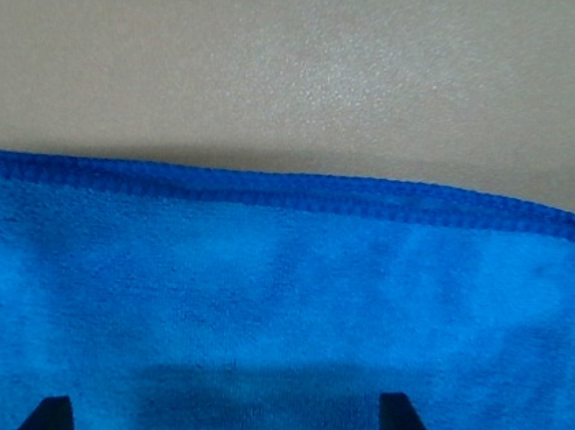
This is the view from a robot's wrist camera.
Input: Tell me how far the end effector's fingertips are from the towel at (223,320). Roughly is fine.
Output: around 0.03 metres
